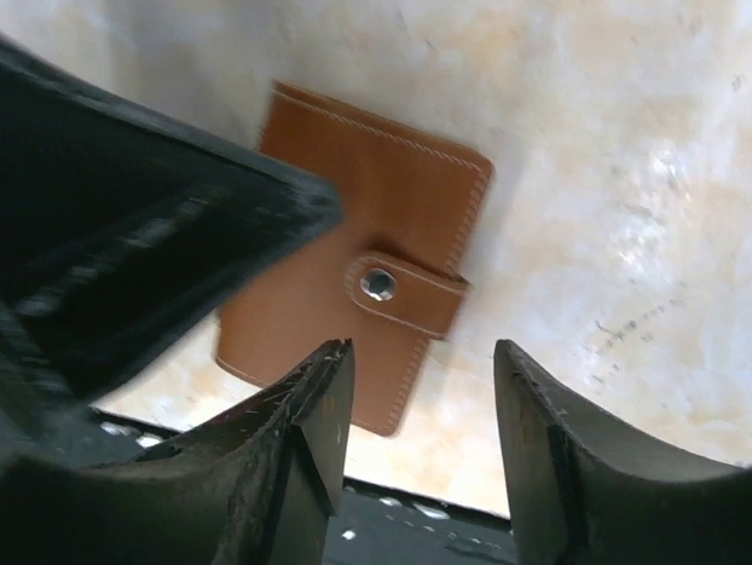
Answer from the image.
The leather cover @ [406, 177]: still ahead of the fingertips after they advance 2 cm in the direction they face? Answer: Yes
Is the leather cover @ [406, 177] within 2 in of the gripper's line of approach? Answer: Yes
